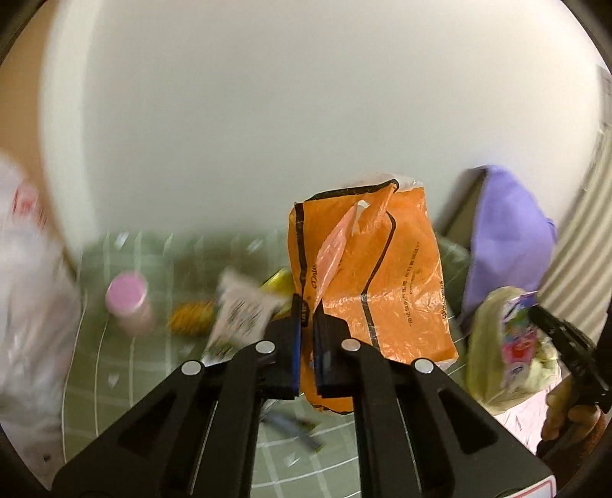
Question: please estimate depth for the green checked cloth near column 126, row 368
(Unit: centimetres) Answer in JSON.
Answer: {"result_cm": 18.1}

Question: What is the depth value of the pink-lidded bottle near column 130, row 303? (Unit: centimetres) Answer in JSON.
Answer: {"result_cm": 19.0}

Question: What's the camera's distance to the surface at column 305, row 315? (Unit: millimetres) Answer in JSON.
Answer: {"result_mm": 96}

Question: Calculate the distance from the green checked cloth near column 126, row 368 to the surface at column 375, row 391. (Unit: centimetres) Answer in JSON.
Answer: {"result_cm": 27.0}

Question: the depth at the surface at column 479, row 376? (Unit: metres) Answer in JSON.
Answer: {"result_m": 0.262}

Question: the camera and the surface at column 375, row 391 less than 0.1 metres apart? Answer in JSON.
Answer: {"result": true}

